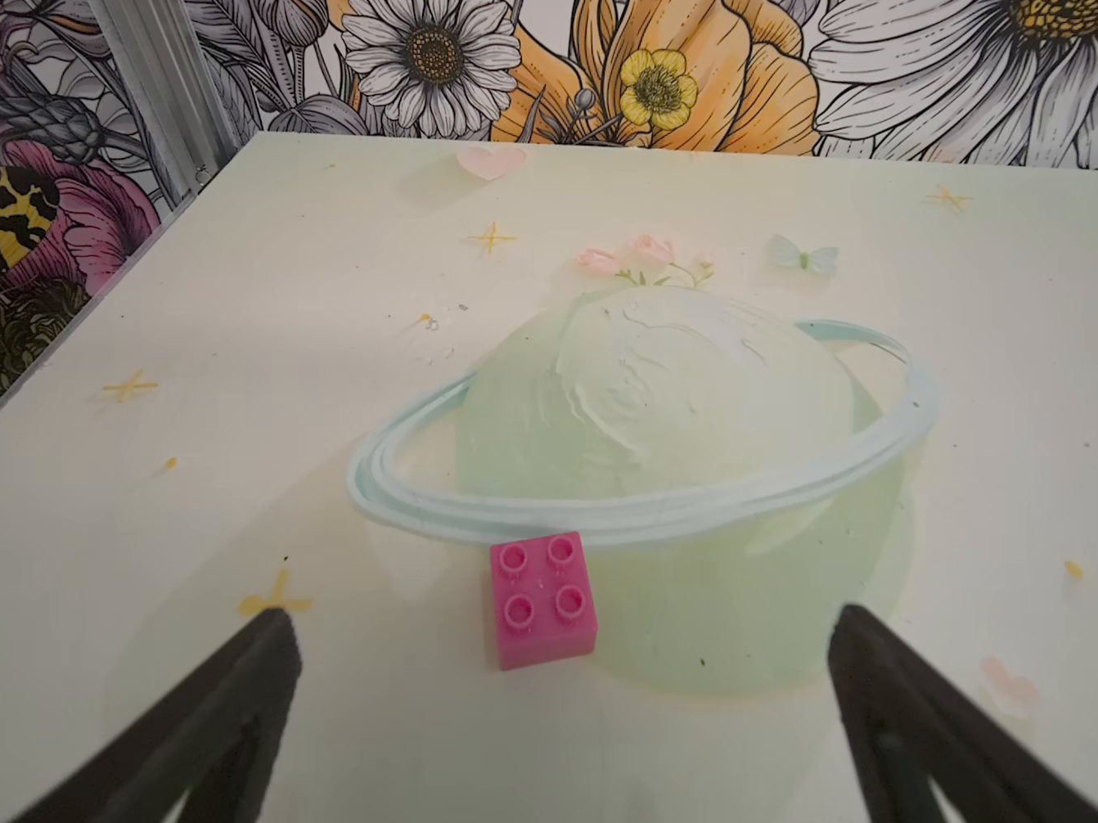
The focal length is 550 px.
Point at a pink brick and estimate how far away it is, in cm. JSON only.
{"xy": [541, 611], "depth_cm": 17.1}
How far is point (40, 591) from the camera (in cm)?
19.0
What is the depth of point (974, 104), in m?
0.420
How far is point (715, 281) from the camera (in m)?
0.322
